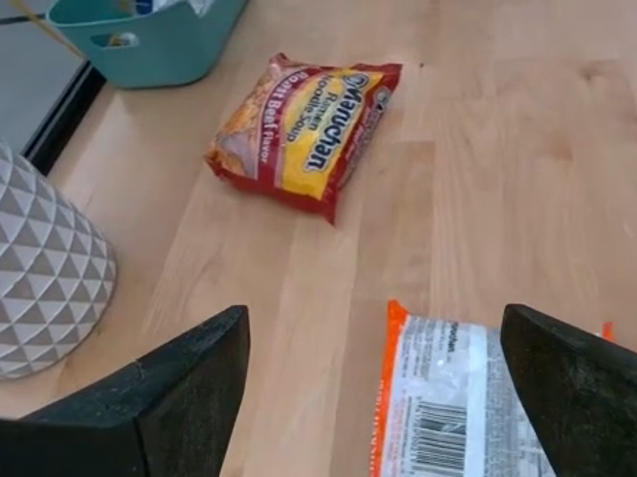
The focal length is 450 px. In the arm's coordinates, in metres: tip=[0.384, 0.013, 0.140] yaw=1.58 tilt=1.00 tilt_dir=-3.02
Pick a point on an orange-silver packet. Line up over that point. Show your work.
Orange-silver packet: at (461, 418)
Where the gripper would land: (409, 446)
Offset right in the image: about 0.024 m
Offset up in the image: about 0.010 m
Image right, in the arm's axes = (cos(yaw), sin(yaw)) = (cos(1.58), sin(1.58)) = (-0.009, 1.000)
Image up, in the arm's axes = (-sin(yaw), cos(yaw)) = (-1.000, -0.009)
Move = offset right * image right + offset up * image up = 0.024 * (-0.009, 1.000) + 0.010 * (-1.000, -0.009) = (-0.010, 0.024) m
Target = tip + move = (0.384, 0.013) + (-0.010, 0.024) = (0.374, 0.037) m
Length of the move = sqrt((-0.010)^2 + 0.024^2) = 0.026 m
Lined up to begin with (within 0.02 m)? 0.026 >= 0.02, so no
